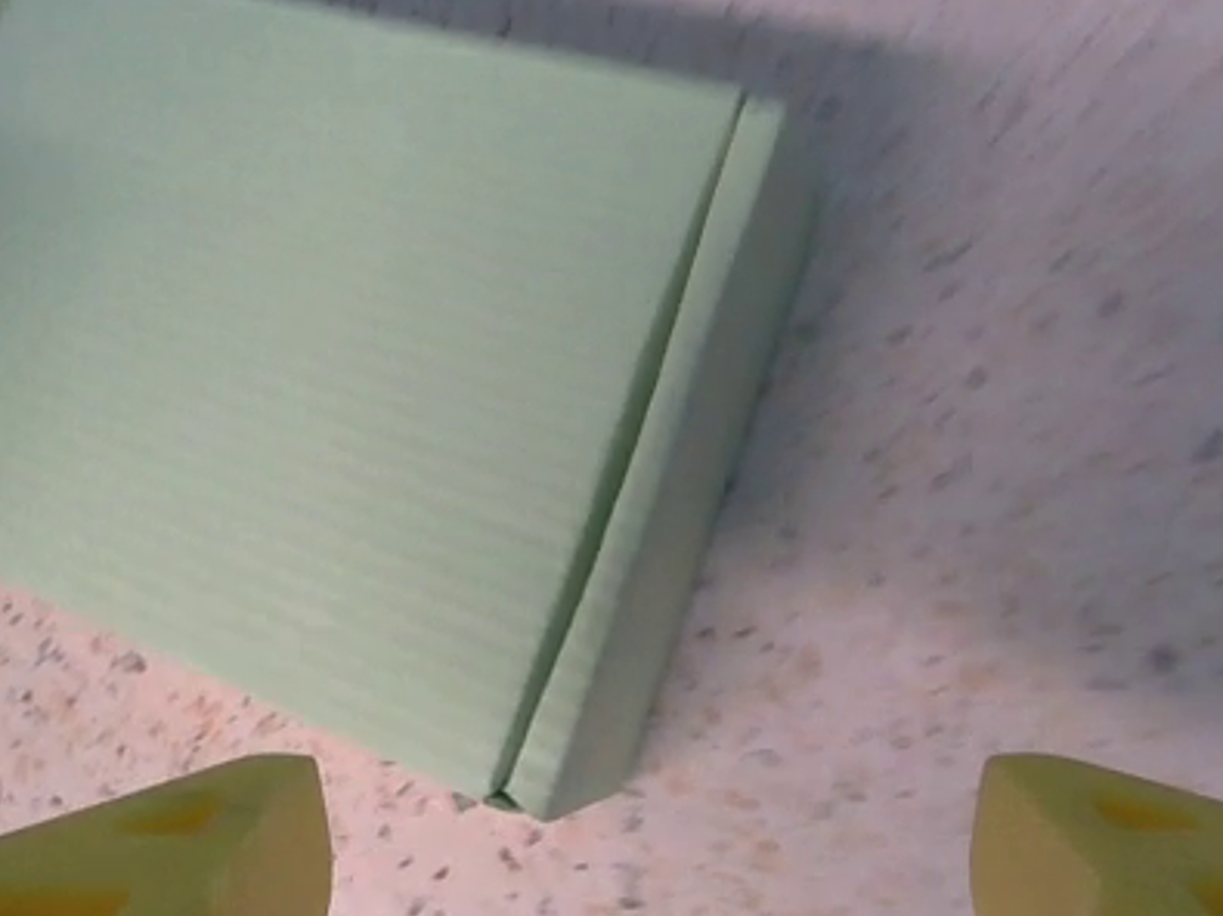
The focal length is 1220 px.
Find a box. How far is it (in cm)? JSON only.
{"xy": [320, 345], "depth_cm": 17.5}
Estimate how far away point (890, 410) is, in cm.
19.1
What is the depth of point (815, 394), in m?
0.195
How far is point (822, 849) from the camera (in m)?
0.179
